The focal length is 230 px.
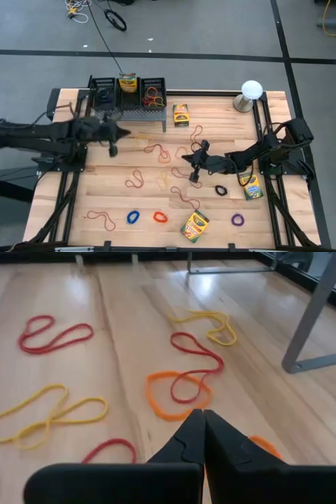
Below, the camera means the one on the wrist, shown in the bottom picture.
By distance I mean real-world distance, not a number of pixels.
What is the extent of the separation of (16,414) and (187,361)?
162 mm

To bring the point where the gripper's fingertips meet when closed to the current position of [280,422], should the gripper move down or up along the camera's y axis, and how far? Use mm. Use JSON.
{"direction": "down", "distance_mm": 20}

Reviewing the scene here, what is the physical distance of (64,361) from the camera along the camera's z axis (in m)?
0.242

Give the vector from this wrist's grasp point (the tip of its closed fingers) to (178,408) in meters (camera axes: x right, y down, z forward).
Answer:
(-0.009, 0.007, 0.093)

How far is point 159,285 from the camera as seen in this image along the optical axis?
0.403 meters

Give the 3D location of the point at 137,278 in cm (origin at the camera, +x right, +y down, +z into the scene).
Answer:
(-5.5, -18.0, 41.9)

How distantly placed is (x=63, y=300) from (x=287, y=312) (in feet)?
1.136

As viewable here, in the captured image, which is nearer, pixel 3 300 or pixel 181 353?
pixel 181 353

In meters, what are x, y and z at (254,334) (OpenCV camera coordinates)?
(0.117, -0.059, 0.298)

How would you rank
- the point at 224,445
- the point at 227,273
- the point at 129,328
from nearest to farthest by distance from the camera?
the point at 224,445 < the point at 129,328 < the point at 227,273

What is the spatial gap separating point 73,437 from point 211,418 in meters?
0.128

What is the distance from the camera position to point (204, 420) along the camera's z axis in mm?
90

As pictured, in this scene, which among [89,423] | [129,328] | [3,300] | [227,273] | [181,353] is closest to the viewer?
[89,423]

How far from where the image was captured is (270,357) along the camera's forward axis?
10.34 inches

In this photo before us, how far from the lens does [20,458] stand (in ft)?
0.538

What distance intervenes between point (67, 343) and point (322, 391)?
280mm

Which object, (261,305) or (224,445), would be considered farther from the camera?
(261,305)

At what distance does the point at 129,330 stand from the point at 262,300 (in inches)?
9.50

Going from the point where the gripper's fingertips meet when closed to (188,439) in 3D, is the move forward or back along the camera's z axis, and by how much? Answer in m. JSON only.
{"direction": "back", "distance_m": 0.036}

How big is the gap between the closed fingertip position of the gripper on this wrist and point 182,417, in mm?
86

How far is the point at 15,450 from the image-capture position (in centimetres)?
16.8

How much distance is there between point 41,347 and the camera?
0.838 feet

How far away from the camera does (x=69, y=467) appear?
0.116 feet

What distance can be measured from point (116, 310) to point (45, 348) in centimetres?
11.3

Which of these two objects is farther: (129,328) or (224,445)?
(129,328)

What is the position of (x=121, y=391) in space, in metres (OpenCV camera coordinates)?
(-0.043, 0.013, 0.213)

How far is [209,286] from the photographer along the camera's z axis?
41.2 cm
